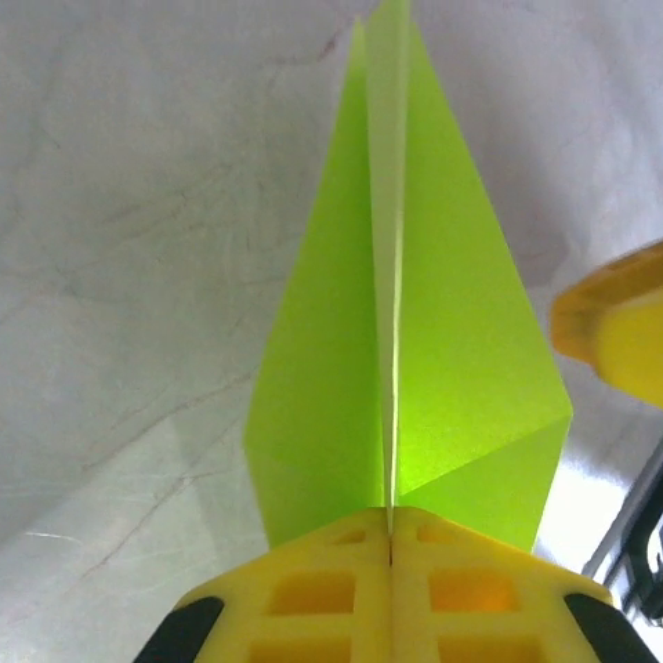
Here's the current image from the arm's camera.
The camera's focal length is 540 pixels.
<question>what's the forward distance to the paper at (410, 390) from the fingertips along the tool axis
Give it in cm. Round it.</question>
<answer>I'd say 3 cm.</answer>
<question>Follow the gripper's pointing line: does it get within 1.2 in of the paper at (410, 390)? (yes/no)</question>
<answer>Yes.</answer>
